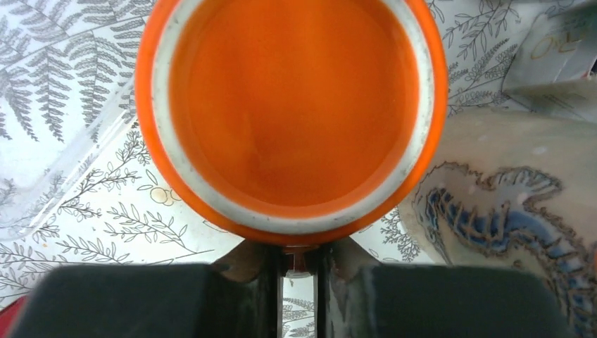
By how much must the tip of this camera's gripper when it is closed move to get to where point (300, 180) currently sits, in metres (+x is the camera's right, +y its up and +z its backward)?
(0.001, 0.016, 0.058)

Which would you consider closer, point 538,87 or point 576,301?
point 576,301

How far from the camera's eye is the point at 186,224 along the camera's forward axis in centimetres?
17.3

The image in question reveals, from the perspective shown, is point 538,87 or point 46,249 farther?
point 46,249

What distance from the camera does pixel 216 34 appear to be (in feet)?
0.28

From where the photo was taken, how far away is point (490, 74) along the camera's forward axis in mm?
162

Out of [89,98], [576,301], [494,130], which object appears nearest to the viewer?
[576,301]

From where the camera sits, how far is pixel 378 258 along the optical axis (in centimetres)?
18.5

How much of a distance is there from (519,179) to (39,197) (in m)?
0.23

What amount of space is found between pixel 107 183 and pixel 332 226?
0.14m

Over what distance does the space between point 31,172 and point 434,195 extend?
0.677 feet

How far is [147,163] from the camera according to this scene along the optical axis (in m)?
0.16

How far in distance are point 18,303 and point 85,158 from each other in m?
0.09

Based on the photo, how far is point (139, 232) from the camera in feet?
0.57

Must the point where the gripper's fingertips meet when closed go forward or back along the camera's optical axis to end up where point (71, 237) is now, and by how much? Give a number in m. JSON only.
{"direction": "forward", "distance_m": 0.022}

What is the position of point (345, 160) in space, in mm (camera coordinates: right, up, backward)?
(13, 4, -91)

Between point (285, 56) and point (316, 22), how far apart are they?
1.3 cm

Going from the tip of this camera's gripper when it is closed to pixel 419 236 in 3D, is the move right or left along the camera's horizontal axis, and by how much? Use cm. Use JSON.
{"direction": "right", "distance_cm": 6.3}

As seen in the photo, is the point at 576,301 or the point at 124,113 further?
the point at 124,113

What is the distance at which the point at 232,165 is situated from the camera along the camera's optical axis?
90 mm

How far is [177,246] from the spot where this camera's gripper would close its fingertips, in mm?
80

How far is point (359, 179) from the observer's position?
3.56 inches

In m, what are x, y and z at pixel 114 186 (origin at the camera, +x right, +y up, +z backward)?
(-0.102, -0.008, -0.165)

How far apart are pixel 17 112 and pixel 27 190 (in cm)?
4.2

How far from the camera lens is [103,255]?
0.17 m

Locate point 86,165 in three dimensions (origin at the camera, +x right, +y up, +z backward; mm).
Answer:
(-115, 4, -162)

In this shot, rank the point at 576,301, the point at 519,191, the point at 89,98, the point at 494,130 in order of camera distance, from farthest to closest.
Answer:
the point at 89,98
the point at 494,130
the point at 519,191
the point at 576,301
